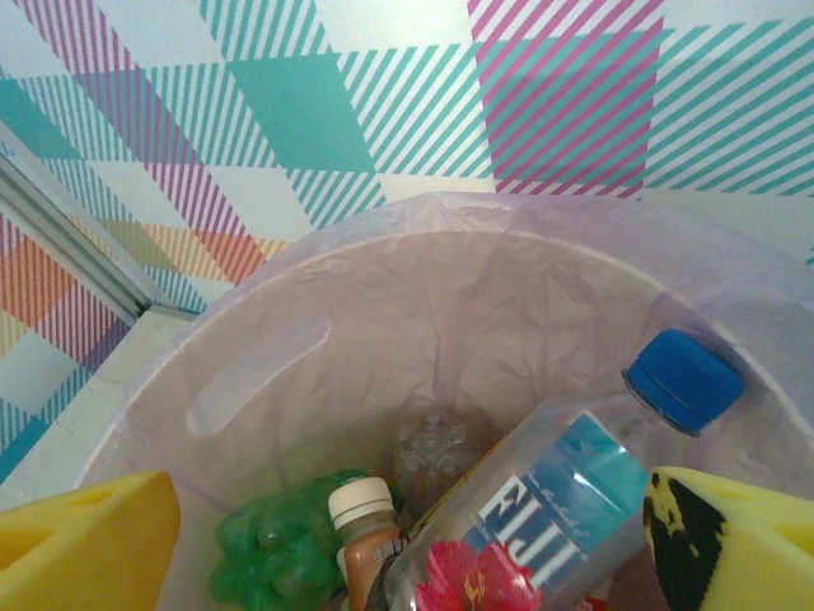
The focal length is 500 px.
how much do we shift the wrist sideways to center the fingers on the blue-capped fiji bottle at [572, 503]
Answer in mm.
About 57 millimetres right, I think.
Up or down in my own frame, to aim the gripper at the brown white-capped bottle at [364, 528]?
The gripper should go down.
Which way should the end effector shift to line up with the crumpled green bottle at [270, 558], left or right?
Left, that's it.
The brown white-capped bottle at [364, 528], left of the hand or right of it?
I'd say left.
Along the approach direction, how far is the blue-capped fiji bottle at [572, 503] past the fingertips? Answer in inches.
2.2 inches along the approach axis.
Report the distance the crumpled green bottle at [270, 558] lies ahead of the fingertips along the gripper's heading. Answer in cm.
Roughly 9.1 centimetres ahead of the tips.
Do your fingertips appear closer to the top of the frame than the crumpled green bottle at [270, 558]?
Yes.
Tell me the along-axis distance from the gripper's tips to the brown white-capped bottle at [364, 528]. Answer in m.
Approximately 0.104 metres.
